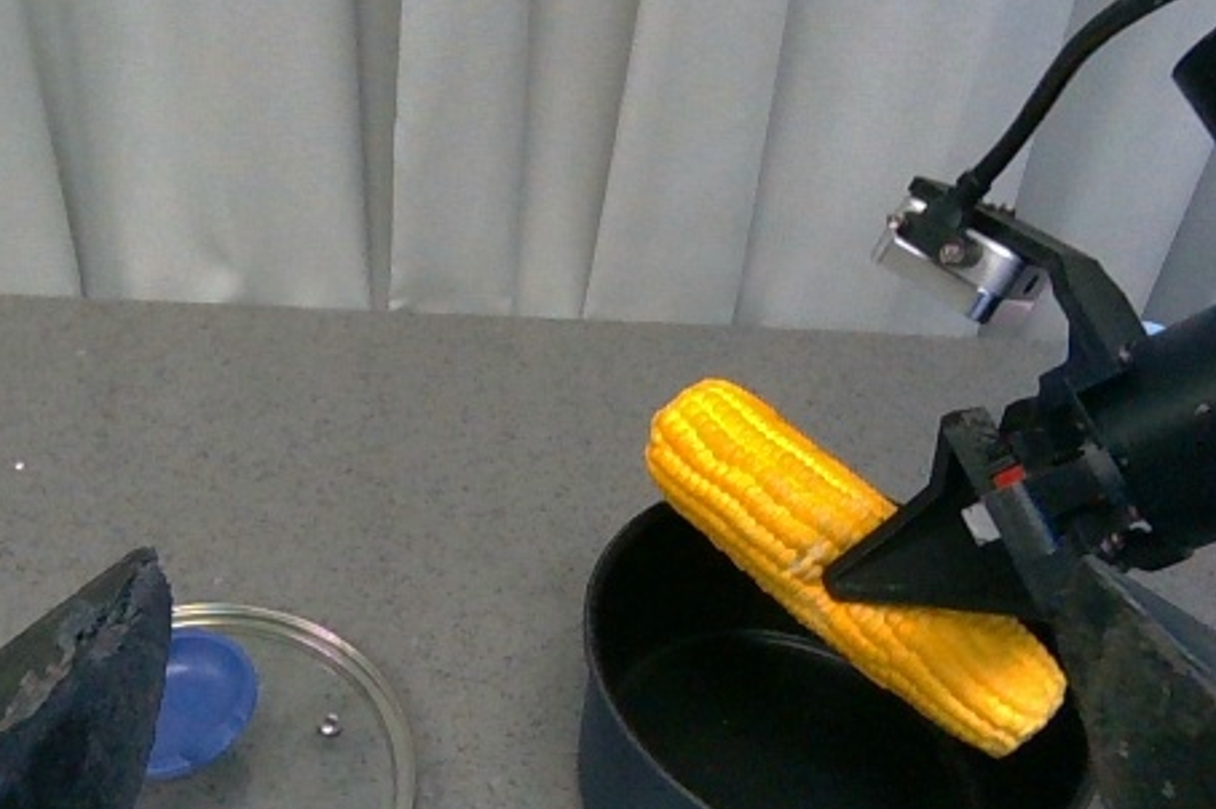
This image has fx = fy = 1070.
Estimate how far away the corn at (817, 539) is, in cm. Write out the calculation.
Physical size ≈ 14.7 cm
Endpoints: (665, 408), (1037, 727)
Size in pixels = √((1037 - 665)² + (727 - 408)²) = 490 px
Depth = focal length · physical size / size in pixels = 1070 · 14.7 / 490 = 32.1 cm
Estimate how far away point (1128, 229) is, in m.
0.678
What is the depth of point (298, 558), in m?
0.500
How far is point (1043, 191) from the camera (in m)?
0.688
